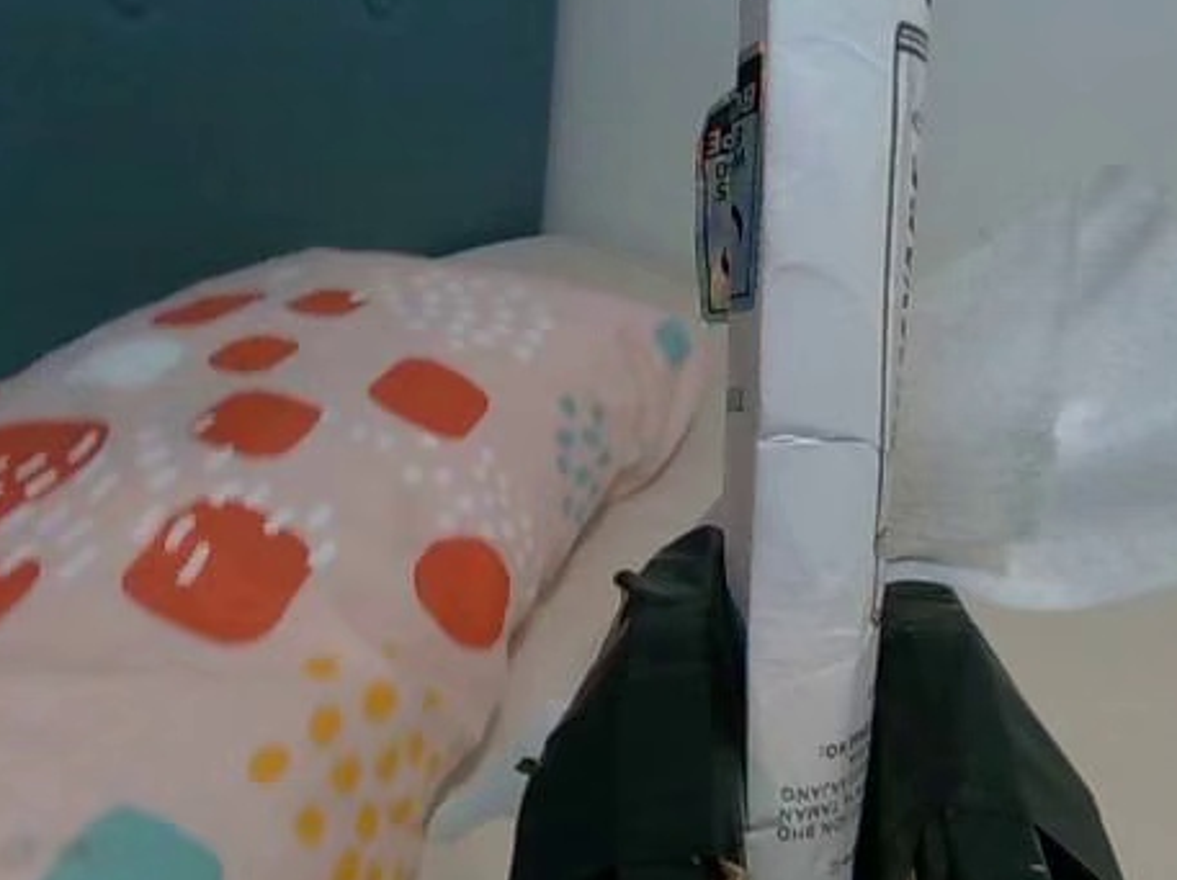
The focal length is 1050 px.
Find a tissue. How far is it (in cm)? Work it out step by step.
Location: (1106, 412)
Edge pixels: (1054, 204), (1134, 595)
Size in the image = √((1134 - 1054)² + (595 - 204)²) = 399 px
Real size ≈ 4.2 cm
Distance from the camera = focal length · real size / size in the image = 1050 · 4.2 / 399 = 11.1 cm
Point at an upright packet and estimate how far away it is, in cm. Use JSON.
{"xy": [825, 351], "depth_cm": 6.8}
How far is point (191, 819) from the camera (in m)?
0.32
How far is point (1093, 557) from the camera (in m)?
0.10
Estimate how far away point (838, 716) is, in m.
0.07
